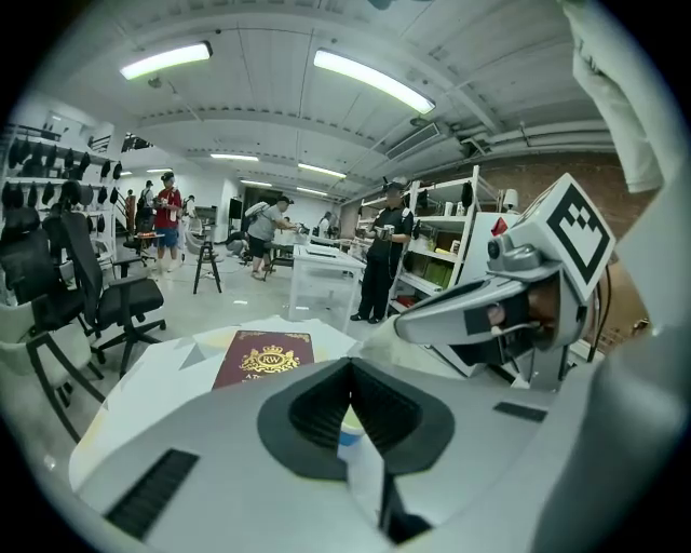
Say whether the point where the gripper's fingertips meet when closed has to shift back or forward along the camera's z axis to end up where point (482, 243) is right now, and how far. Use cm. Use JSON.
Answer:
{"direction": "forward", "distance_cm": 106.0}

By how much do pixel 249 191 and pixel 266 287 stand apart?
4586 millimetres

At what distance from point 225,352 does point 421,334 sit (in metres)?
0.357

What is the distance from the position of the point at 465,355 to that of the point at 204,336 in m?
0.472

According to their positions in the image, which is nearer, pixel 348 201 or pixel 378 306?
pixel 378 306

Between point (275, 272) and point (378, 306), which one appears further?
point (275, 272)

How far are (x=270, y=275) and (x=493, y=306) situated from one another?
324.8cm

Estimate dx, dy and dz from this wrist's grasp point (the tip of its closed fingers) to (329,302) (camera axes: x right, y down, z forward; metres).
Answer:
(-0.203, 0.314, 2.091)

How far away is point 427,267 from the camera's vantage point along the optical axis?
1.998 meters

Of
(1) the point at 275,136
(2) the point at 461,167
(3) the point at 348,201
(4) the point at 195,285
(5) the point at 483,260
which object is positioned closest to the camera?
(5) the point at 483,260

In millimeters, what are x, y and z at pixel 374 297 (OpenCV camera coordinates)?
(374, 266, 1988)

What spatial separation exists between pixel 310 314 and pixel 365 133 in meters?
3.058

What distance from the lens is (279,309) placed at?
1.899 metres

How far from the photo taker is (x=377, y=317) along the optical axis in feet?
6.496

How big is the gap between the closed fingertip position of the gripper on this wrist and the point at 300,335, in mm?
240

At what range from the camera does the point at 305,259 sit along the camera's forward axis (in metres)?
1.197

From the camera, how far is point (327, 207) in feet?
16.332

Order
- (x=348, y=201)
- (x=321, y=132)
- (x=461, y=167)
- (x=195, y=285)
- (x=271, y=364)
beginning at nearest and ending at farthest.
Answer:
(x=271, y=364) → (x=195, y=285) → (x=461, y=167) → (x=321, y=132) → (x=348, y=201)

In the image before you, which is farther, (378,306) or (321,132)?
(321,132)

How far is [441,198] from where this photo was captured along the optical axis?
1.949 m

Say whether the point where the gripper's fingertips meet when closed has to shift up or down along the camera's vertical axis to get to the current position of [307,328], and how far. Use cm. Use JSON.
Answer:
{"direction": "down", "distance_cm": 9.4}

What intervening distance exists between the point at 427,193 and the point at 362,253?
1.876 m

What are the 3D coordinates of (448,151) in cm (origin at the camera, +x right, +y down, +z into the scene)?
(150.2, -179.4, 175.0)

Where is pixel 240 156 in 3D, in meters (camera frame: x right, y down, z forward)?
(-2.420, -2.810, 2.884)

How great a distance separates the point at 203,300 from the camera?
5.197ft

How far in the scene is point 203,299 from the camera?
5.264 feet

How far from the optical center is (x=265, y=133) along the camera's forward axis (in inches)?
97.32
